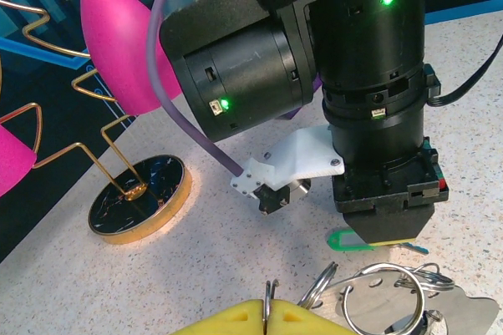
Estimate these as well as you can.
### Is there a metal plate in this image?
yes

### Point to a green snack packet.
no green snack packet in view

